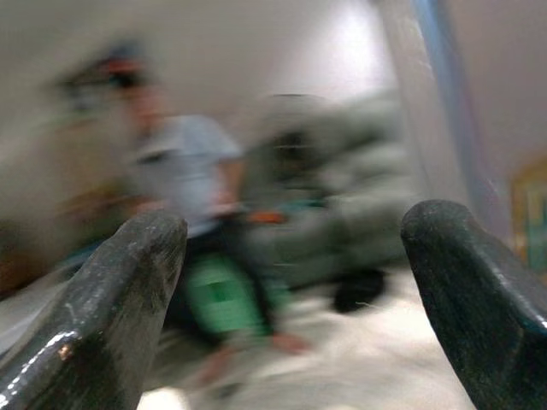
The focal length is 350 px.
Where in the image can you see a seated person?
[196,222]

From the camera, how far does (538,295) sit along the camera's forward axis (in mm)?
59

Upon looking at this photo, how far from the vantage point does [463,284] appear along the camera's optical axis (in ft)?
0.232

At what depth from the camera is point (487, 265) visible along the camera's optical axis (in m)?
0.066

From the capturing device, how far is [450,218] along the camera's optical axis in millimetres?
83

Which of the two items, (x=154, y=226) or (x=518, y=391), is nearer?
(x=518, y=391)

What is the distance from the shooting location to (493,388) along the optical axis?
65 mm

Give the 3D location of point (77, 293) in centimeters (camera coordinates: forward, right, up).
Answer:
(6.1, -3.5, -1.6)

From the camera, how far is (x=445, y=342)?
8.0 centimetres

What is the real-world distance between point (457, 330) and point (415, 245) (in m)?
0.023

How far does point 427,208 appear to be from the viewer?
91mm

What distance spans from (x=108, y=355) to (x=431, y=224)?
7.5cm

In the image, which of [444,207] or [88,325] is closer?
[88,325]

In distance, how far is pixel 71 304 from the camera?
0.059 meters

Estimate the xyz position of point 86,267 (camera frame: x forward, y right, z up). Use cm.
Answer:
(6.7, -3.6, -1.3)

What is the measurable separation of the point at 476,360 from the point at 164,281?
0.228 ft

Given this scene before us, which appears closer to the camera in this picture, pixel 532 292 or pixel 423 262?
pixel 532 292
